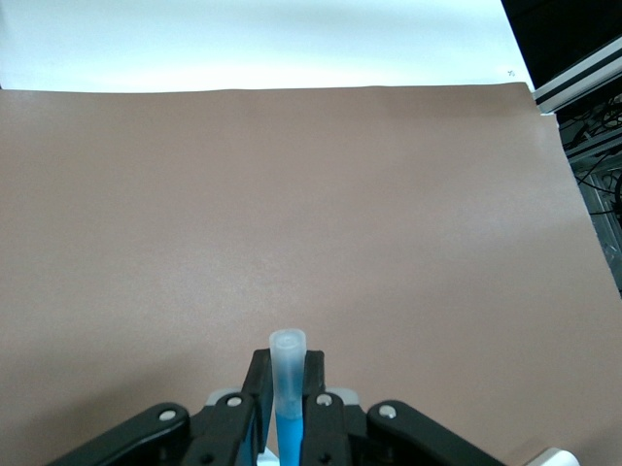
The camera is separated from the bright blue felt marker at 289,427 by 6.2 in.
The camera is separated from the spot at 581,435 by 19.4 in.
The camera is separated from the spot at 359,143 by 18.2 in.
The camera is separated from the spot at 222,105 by 15.8 in.
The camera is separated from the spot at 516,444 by 17.6 in.
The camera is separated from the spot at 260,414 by 5.0 in.
